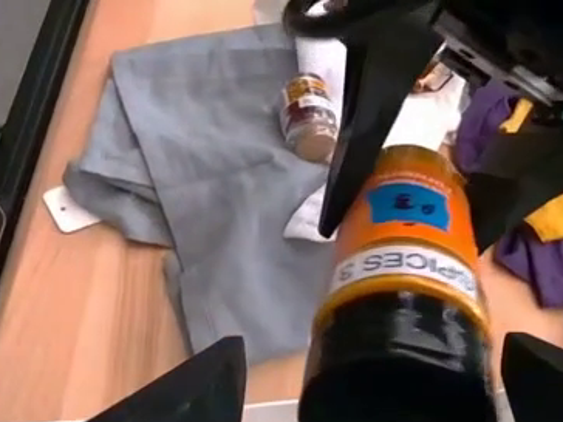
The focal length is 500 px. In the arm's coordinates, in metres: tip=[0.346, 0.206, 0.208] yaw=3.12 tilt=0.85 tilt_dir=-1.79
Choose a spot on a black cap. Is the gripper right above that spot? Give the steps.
Black cap: pixel (401, 393)
Where the gripper would land: (366, 362)
Offset right in the image ~ 0.007 m
Offset up in the image ~ -0.007 m
Image right, in the arm's axes = (cos(yaw), sin(yaw)) = (cos(3.12), sin(3.12)) = (-1.000, 0.022)
Image up, in the arm's axes = (-sin(yaw), cos(yaw)) = (-0.022, -1.000)
Move = offset right * image right + offset up * image up = 0.007 * (-1.000, 0.022) + (-0.007) * (-0.022, -1.000) = (-0.007, 0.007) m
New position = tip + move = (0.346, 0.206) + (-0.007, 0.007) = (0.339, 0.213) m
Distance to move = sqrt((-0.007)**2 + 0.007**2) = 0.010 m
Lined up (within 0.02 m)? 0.010 < 0.02, so yes
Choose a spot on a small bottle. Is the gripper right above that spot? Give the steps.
Small bottle: pixel (310, 118)
Where the gripper would land: (366, 362)
Offset right in the image ~ 0.019 m (measured in the arm's xy plane; from this camera angle, the point appears left of the landing spot)
Offset up in the image ~ 0.234 m
Image right, in the arm's axes = (cos(yaw), sin(yaw)) = (cos(3.12), sin(3.12)) = (-1.000, 0.022)
Image up, in the arm's axes = (-sin(yaw), cos(yaw)) = (-0.022, -1.000)
Move = offset right * image right + offset up * image up = 0.019 * (-1.000, 0.022) + 0.234 * (-0.022, -1.000) = (-0.024, -0.234) m
New position = tip + move = (0.346, 0.206) + (-0.024, -0.234) = (0.322, -0.028) m
Distance to move = sqrt((-0.024)**2 + (-0.234)**2) = 0.235 m
Lined up (within 0.02 m)? 0.235 >= 0.02, so no
